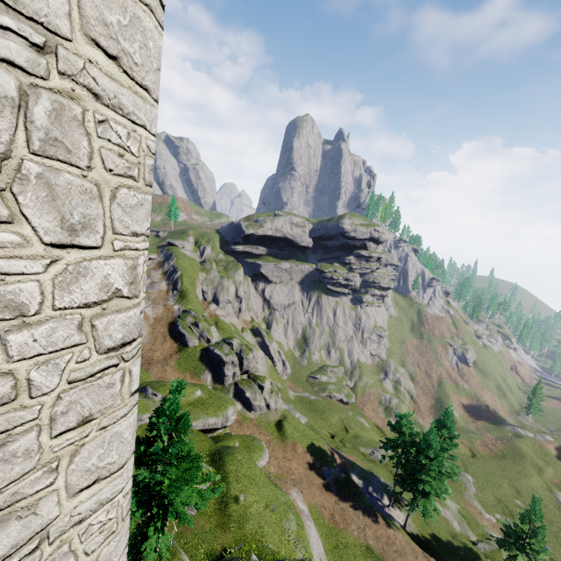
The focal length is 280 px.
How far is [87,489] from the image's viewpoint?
3.53 meters

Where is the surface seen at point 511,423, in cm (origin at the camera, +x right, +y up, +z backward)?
(5836, -3621, -7088)

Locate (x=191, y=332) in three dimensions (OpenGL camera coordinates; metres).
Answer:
(-14.18, -8.31, -44.72)

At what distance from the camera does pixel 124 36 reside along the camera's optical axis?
290 cm

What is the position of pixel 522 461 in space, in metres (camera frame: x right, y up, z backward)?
(49.22, -36.76, -56.97)

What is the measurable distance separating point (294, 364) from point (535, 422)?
2554 inches

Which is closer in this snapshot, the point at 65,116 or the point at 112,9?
the point at 65,116

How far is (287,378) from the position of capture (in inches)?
2606

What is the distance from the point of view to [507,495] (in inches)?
1896

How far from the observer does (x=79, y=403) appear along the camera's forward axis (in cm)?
321

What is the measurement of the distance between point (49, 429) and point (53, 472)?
56cm

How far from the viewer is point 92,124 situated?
2785 mm

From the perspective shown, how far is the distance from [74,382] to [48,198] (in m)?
1.97

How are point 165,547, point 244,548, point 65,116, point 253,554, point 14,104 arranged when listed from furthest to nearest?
1. point 244,548
2. point 253,554
3. point 165,547
4. point 65,116
5. point 14,104

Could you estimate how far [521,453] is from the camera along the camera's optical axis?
193 feet

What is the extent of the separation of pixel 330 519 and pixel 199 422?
60.4 feet

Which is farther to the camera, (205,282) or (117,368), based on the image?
(205,282)

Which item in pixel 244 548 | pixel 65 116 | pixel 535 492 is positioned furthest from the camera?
pixel 535 492

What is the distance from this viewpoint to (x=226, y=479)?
20797 mm

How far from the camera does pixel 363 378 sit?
236 feet

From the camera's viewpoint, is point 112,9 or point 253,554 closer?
point 112,9

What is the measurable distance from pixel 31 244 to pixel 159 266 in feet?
215

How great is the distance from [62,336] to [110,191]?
1.61m
